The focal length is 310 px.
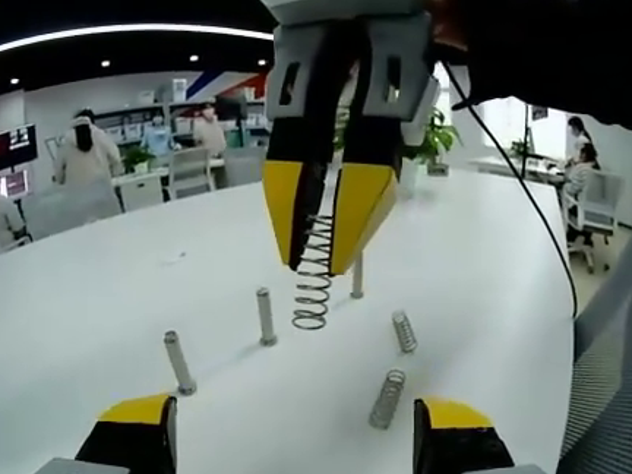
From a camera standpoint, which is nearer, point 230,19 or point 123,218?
point 123,218

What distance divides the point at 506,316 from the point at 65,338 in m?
0.523

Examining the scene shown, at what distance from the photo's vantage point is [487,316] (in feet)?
0.998

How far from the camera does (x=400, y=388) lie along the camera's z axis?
21.5 centimetres

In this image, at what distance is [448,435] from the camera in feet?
0.241

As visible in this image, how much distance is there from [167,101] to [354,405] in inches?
232.30

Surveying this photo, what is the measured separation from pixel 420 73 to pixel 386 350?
23.3 cm

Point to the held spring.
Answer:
[312, 281]

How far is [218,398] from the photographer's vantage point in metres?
0.212

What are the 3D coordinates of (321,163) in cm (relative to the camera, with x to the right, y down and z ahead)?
(0.3, -3.5, 14.5)

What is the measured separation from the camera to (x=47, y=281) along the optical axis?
0.411 metres

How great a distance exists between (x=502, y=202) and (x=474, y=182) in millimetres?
493

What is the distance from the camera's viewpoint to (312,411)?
201 millimetres

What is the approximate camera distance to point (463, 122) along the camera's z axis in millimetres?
4662

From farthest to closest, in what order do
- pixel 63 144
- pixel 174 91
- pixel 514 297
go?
pixel 174 91, pixel 63 144, pixel 514 297

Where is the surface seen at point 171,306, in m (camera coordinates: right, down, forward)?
(-0.180, 0.085, 0.350)

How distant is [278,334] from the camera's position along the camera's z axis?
0.978ft

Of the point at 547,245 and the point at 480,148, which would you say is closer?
the point at 547,245
